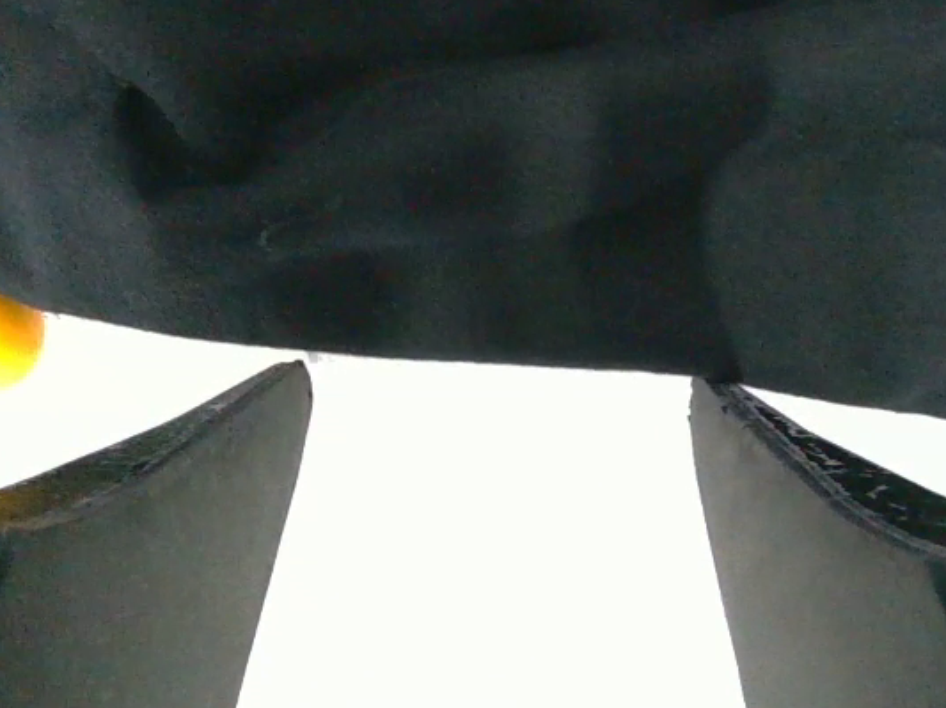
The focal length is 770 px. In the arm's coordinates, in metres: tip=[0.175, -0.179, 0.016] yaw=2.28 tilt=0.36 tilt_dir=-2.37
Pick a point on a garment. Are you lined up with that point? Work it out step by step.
Garment: at (549, 114)
Going straight down, the gripper lands at: (499, 361)
Offset right in the picture ≈ 0.009 m
Offset up in the picture ≈ 0.055 m
Picture right, in the arm's axes = (cos(yaw), sin(yaw)) = (cos(2.28), sin(2.28)) = (-0.651, 0.759)
Picture up, in the arm's axes = (-sin(yaw), cos(yaw)) = (-0.759, -0.651)
Move = offset right · picture right + offset up · picture up = 0.009 · (-0.651, 0.759) + 0.055 · (-0.759, -0.651) = (-0.048, -0.029) m
New position = tip + move = (0.175, -0.179) + (-0.048, -0.029) = (0.127, -0.208) m
Distance to move = √((-0.048)² + (-0.029)²) = 0.056 m
Lined up (within 0.02 m)? 0.056 ≥ 0.02, so no
